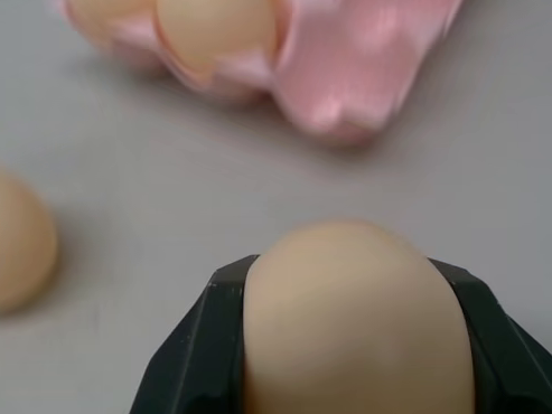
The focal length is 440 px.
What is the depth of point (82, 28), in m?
0.16
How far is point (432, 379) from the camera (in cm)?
6.2
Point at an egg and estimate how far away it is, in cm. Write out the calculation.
Position in the image: (357, 396)
Opposite edges: (245, 363), (470, 356)
Span in pixels = √((470 - 245)² + (363 - 356)²) = 225 px
Real span ≈ 3.3 cm
Distance = focal length × real span / span in pixels = 440 × 3.3 / 225 = 6.5 cm
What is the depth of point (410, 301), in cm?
6.6
